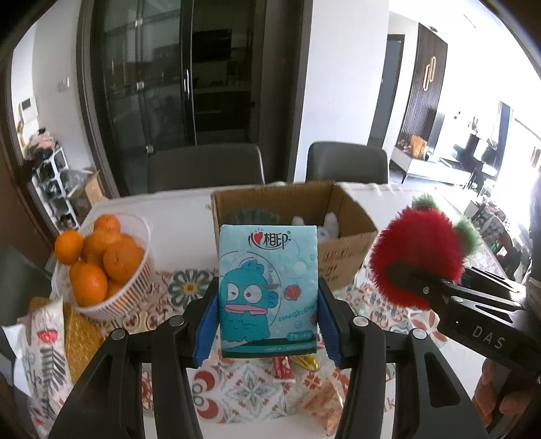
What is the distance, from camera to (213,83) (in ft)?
8.490

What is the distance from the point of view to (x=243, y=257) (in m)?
0.100

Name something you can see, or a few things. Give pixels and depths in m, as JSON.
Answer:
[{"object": "light blue tissue pack", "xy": [268, 290], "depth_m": 0.097}, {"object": "open cardboard box", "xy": [352, 243], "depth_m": 0.272}]

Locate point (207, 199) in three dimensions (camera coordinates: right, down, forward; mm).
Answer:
(-173, -87, 569)

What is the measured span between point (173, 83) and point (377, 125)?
9.523 feet

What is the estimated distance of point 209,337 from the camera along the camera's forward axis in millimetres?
79

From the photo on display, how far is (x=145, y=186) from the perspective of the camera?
1.506m

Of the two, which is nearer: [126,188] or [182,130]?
[182,130]

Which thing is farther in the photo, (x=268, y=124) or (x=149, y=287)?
(x=268, y=124)

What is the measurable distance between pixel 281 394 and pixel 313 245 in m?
0.273

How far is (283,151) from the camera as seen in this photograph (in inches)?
63.56

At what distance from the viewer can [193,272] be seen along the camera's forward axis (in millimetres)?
392

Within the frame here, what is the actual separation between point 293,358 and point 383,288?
0.731ft

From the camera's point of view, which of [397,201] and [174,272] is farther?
[397,201]

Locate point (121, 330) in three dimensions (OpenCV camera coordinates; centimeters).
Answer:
(-6.0, 4.2, 6.2)

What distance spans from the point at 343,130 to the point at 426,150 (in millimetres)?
1721

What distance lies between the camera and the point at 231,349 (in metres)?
0.091

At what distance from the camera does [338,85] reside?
1103 millimetres
